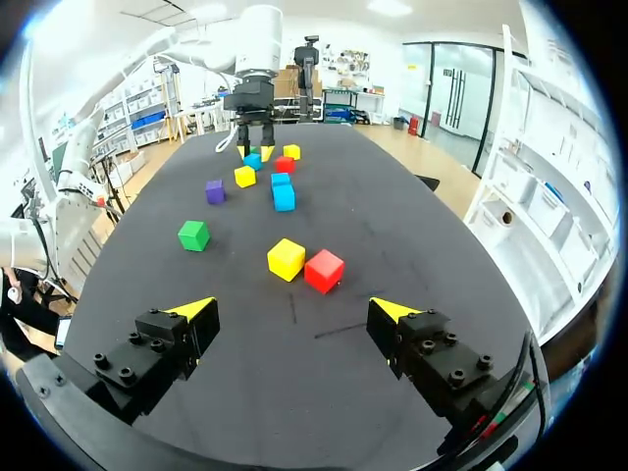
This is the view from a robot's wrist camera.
(1) If you swept your eyes up from the bottom edge of the picture, which of the purple cube near (214,190) or the red cube near (324,269) would you come to first?
A. the red cube B. the purple cube
Solution: A
(2) Which side edge of the image, left or right, would the green cube near (194,235) reach first if pushed sideways along the shortest route out?
A. right B. left
Solution: B
(3) With image x growing to the right, if the target is the purple cube near (214,190) and the gripper is at the red cube near (324,269), is the error (target x minus gripper x) positive or negative?
A. negative B. positive
Solution: A
(4) If the true camera distance of the purple cube near (214,190) were mistakenly recorded as the distance of the yellow cube near (287,257), would the recorded value for the yellow cube near (287,257) be too low or too high?
A. too low B. too high
Solution: B
(5) Would someone who claims the purple cube near (214,190) lies left of the image centre be mistaken?
A. yes B. no
Solution: B
